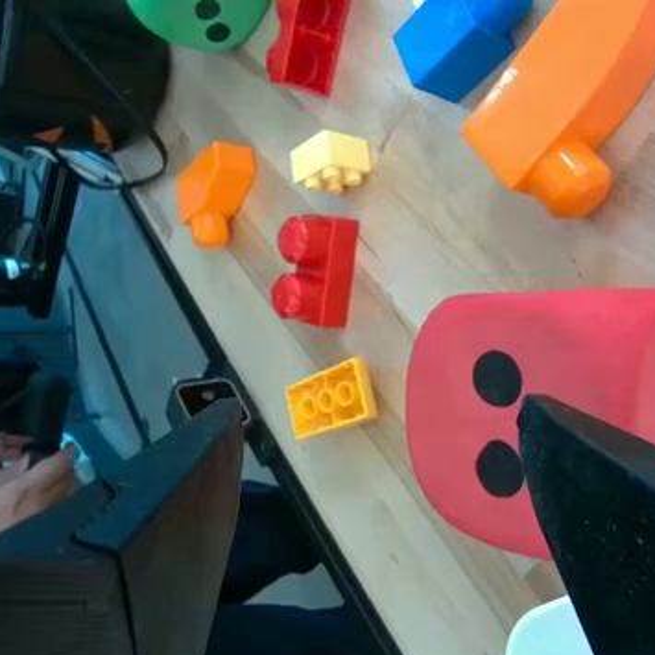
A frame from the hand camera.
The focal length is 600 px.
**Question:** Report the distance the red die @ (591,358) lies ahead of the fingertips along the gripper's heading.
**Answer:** Estimated 5.6 cm.

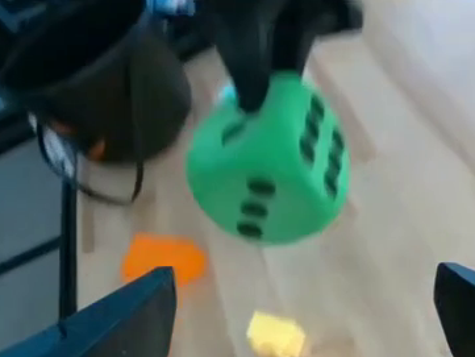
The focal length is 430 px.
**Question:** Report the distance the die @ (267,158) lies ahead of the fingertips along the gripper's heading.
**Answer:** Estimated 12.9 cm.

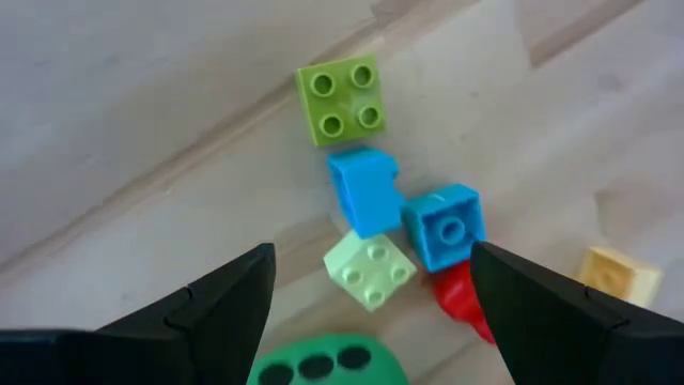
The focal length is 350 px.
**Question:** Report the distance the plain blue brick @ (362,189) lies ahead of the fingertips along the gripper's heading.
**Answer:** Estimated 3.5 cm.

